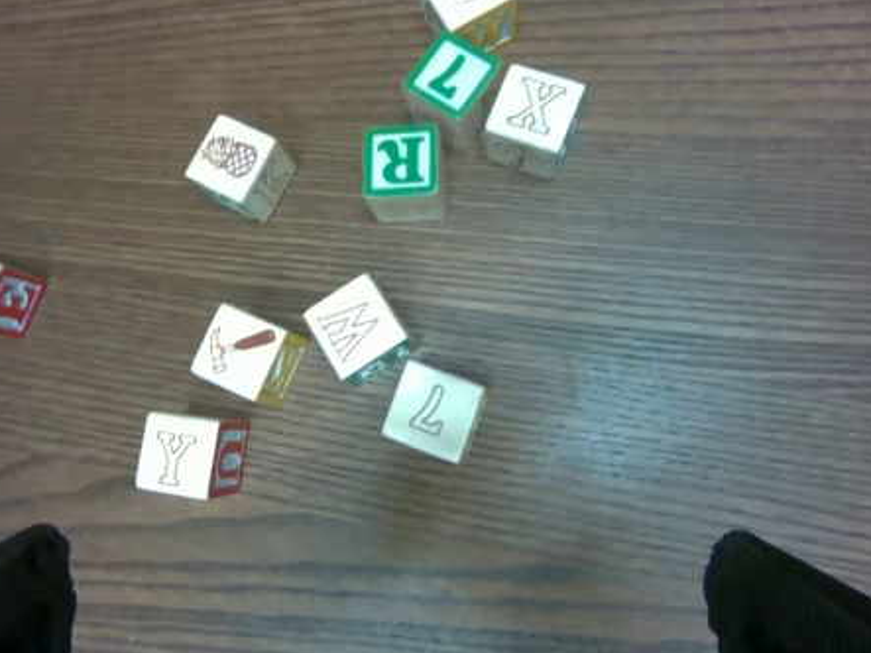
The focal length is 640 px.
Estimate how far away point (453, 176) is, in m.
0.277
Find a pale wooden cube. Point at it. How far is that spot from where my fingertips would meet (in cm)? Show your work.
Where the fingertips would meet: at (402, 562), depth ≈ 9.5 cm
Pale wooden cube: at (537, 107), depth ≈ 24.2 cm
Ahead = object depth - fingertip depth = 24.2 - 9.5 = 14.7 cm
Right of the fingertips ≈ 5.1 cm
Down from the fingertips ≈ -11.8 cm
Distance = √(ahead² + right² + down²) = √(14.7² + 5.1² + (-11.8)²) = 19.5 cm
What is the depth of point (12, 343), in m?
0.300
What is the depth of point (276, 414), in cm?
27.2
